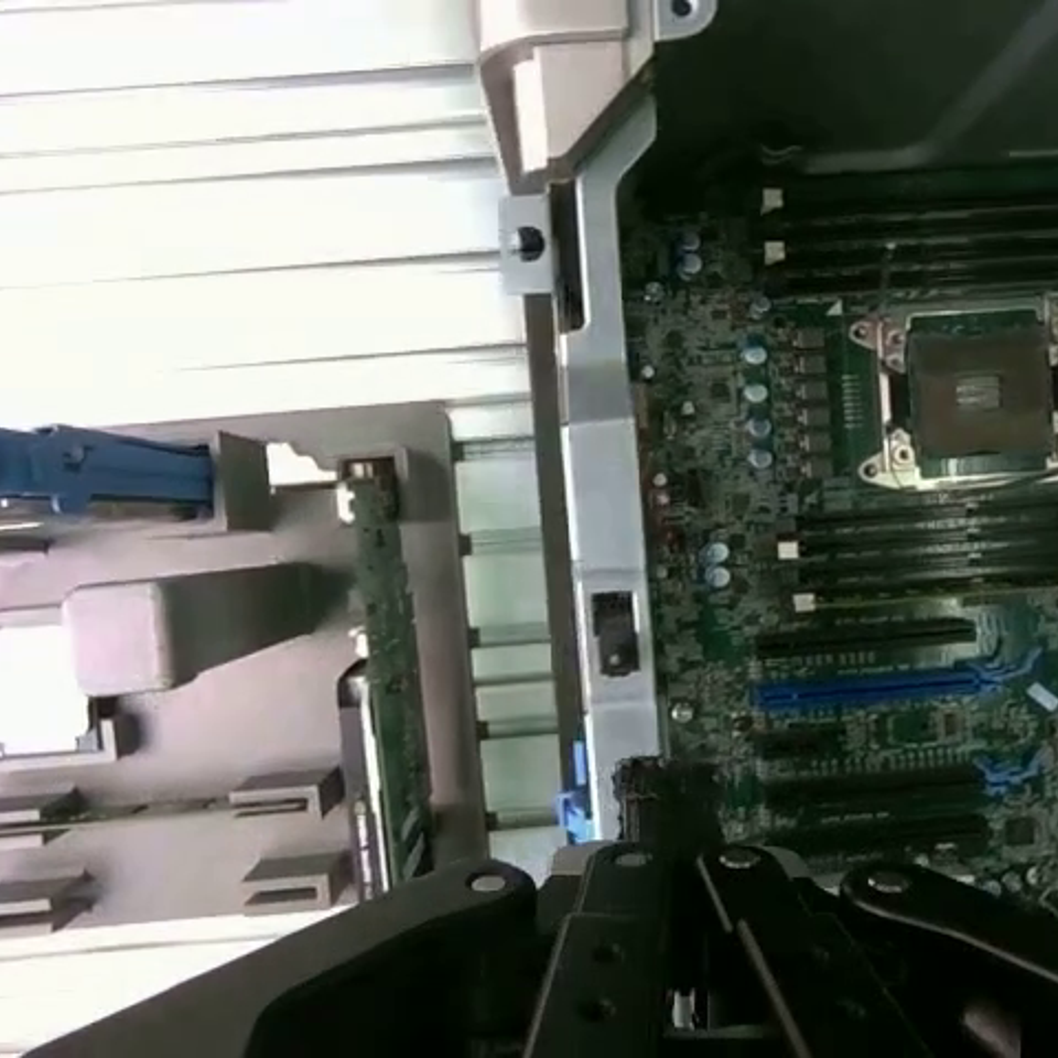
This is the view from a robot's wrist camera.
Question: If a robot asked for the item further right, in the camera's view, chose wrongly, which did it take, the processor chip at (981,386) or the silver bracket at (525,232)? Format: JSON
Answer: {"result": "the silver bracket"}

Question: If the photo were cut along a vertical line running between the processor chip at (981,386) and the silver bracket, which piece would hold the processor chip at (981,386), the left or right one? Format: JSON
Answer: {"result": "right"}

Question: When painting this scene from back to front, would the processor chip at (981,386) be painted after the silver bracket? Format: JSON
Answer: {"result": "no"}

